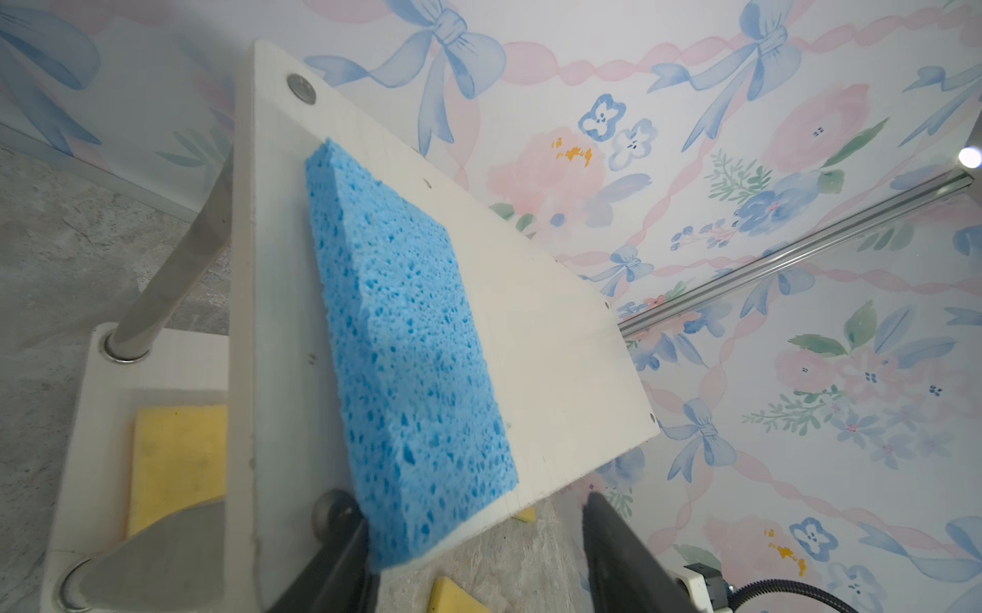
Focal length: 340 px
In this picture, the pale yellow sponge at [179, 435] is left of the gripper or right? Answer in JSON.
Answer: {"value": "left"}
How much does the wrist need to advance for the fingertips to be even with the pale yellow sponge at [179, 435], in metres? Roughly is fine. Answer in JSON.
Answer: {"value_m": 0.15}
